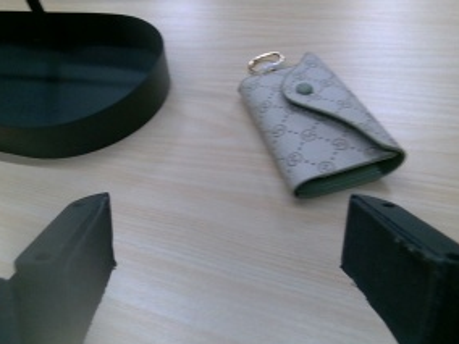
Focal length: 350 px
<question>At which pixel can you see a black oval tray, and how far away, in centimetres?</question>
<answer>(97, 128), 23.6 centimetres</answer>
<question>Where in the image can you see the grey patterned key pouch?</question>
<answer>(315, 125)</answer>
